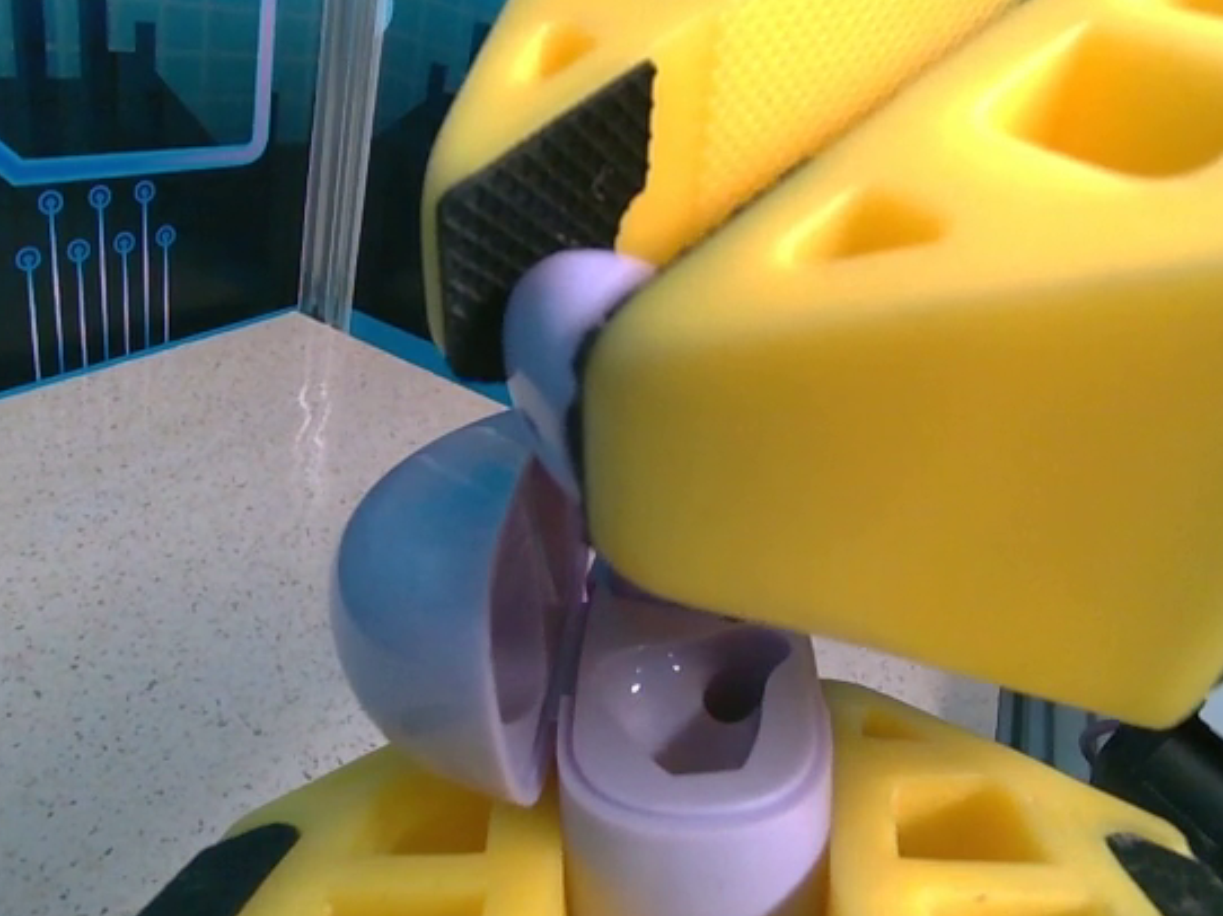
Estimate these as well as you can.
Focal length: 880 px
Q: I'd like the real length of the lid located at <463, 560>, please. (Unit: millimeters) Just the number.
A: 27
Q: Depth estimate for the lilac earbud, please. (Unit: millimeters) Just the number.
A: 49
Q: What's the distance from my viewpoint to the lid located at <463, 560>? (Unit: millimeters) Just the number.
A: 57
